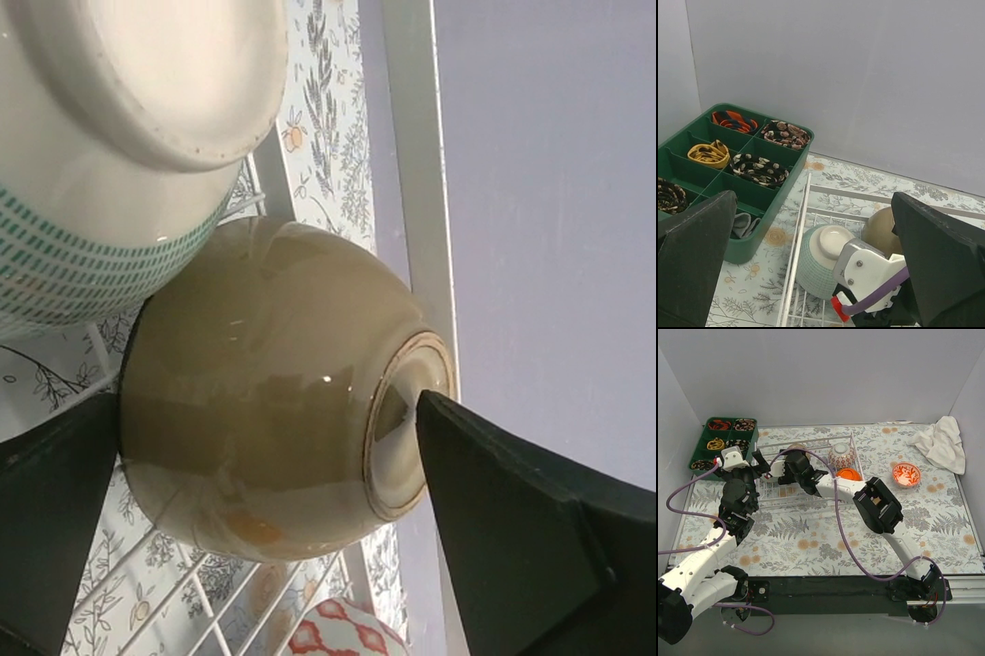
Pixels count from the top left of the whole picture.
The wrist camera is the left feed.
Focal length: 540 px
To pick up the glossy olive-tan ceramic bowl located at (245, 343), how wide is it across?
3.0 in.
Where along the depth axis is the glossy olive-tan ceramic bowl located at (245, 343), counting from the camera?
4.9 in.
